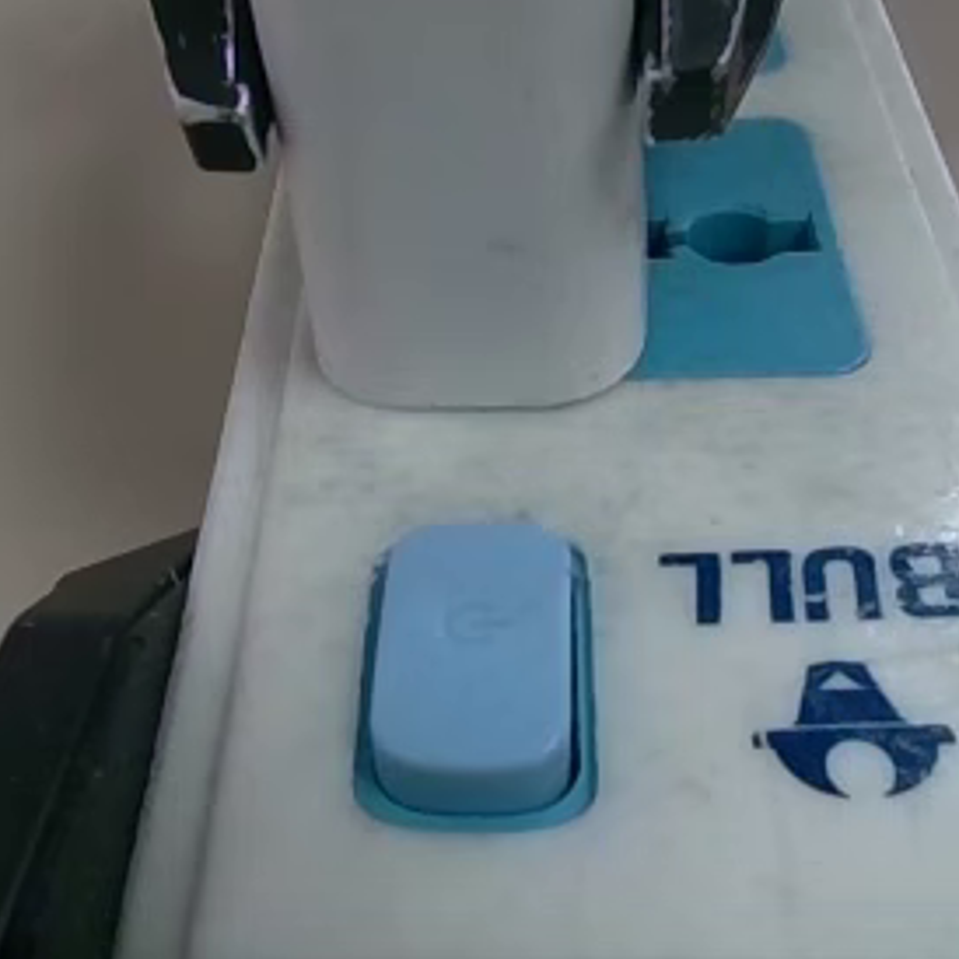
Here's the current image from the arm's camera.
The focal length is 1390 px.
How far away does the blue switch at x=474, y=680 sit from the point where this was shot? Somewhere near 7.5 cm.
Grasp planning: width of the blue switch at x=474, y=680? Roughly 1.2 cm.
